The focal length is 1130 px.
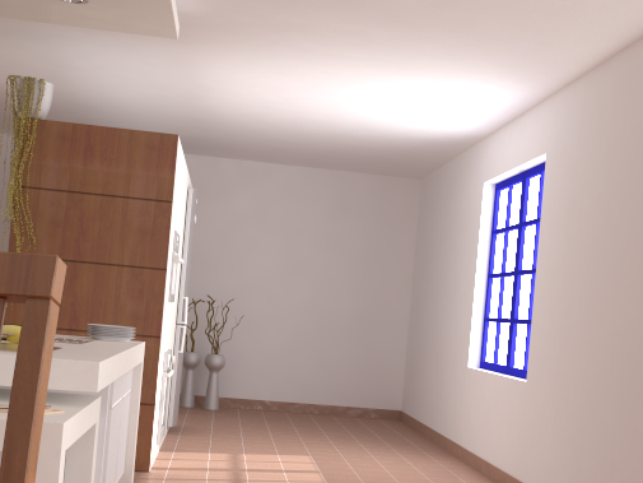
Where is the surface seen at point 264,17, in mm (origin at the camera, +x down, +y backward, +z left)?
(-1135, -5893, 285)

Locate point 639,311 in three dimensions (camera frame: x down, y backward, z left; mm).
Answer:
(320, -5115, -1470)

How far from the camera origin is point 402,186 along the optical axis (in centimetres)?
1171

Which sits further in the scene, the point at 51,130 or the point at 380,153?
the point at 380,153

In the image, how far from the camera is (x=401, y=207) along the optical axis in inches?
460

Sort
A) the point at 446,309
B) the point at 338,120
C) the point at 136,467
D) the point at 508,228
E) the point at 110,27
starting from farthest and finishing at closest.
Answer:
the point at 446,309
the point at 338,120
the point at 508,228
the point at 136,467
the point at 110,27

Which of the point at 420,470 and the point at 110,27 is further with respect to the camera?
the point at 420,470

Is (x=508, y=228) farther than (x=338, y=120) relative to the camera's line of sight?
No

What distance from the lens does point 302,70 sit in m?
7.07

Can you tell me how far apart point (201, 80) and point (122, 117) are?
210 centimetres

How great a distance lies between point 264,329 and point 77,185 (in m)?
4.97

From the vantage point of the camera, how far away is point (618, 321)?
5391 millimetres

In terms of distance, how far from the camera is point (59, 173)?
675 cm

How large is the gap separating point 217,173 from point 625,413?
276 inches

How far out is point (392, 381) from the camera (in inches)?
456

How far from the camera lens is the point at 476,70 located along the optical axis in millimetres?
6565

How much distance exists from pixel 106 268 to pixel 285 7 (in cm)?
201

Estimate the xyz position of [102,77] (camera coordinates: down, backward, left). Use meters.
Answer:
(-1.11, -7.95, 1.48)

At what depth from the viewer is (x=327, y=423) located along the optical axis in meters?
10.6

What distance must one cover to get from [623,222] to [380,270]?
6237 millimetres

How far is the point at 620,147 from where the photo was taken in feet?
18.5

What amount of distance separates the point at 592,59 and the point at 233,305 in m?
6.17

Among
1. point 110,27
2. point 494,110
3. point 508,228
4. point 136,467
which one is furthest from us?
point 508,228
